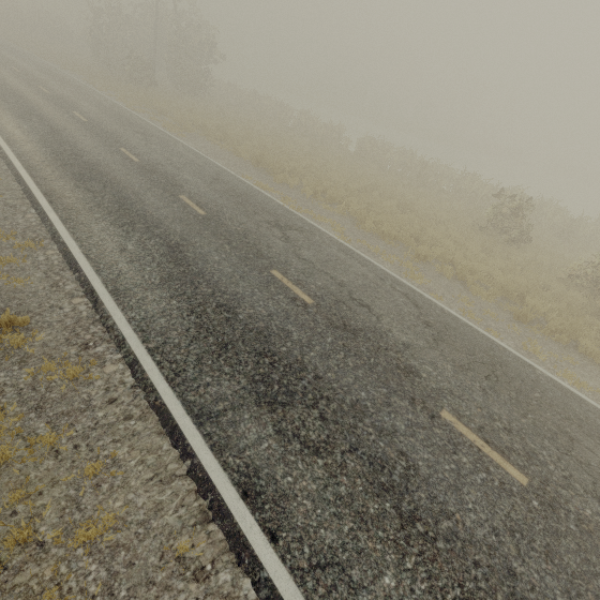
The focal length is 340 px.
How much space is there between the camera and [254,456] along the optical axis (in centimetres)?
475

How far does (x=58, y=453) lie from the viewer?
14.7 ft

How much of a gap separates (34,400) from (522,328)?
11.1 m

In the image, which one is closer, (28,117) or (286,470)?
(286,470)

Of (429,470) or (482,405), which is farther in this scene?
(482,405)

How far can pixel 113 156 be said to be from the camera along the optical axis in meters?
13.0

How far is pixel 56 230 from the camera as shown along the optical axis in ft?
27.5

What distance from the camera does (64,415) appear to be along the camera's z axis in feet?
16.1

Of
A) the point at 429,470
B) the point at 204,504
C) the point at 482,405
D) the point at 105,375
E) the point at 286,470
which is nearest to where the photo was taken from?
the point at 204,504

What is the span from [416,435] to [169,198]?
976 centimetres

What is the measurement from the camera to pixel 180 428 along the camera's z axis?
494 cm

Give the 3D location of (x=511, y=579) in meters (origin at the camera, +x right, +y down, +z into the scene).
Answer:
(2.52, 3.31, 4.08)

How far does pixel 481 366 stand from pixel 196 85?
109ft

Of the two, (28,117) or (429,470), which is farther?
(28,117)

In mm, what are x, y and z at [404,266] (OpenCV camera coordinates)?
(3497, -1136, 11257)

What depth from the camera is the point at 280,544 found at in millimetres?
3999

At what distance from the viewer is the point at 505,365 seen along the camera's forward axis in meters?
7.59

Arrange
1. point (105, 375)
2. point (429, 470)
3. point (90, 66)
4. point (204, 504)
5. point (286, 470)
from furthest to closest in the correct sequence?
1. point (90, 66)
2. point (105, 375)
3. point (429, 470)
4. point (286, 470)
5. point (204, 504)

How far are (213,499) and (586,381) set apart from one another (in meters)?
8.73

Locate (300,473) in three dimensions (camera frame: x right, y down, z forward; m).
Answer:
(0.02, 2.32, 4.67)

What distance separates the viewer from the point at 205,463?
459 centimetres
